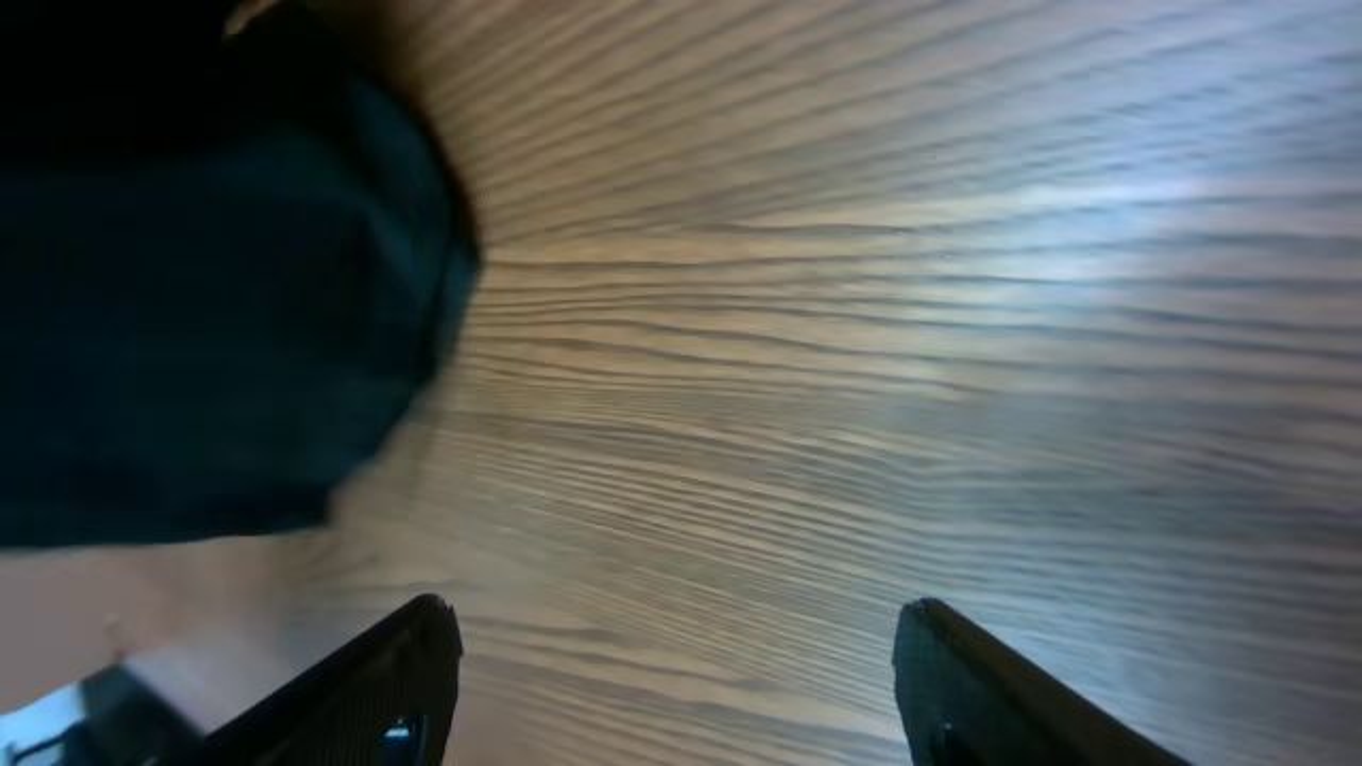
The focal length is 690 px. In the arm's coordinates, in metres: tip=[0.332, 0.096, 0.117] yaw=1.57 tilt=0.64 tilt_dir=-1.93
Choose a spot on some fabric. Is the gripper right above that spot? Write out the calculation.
Fabric: at (239, 247)
Where the gripper would land: (931, 424)
Gap right in the picture ≈ -0.242 m
Gap up in the picture ≈ 0.048 m
Picture right, in the arm's axes = (cos(yaw), sin(yaw)) = (cos(1.57), sin(1.57)) = (0.001, 1.000)
Picture up, in the arm's axes = (-sin(yaw), cos(yaw)) = (-1.000, 0.001)
Move = gap right * picture right + gap up * picture up = -0.242 * (0.001, 1.000) + 0.048 * (-1.000, 0.001) = (-0.048, -0.242) m
Goal = tip + move = (0.332, 0.096) + (-0.048, -0.242) = (0.284, -0.146) m
Length of the move = sqrt((-0.048)^2 + (-0.242)^2) = 0.247 m
Lined up (within 0.02 m)? 0.247 >= 0.02, so no
